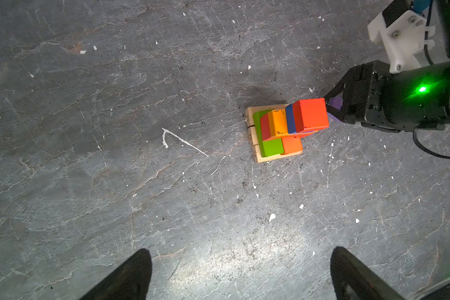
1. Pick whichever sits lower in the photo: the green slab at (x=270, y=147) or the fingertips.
the fingertips
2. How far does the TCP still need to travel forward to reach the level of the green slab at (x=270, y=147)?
6.7 inches
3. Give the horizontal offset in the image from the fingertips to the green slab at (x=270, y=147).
1.7 inches right
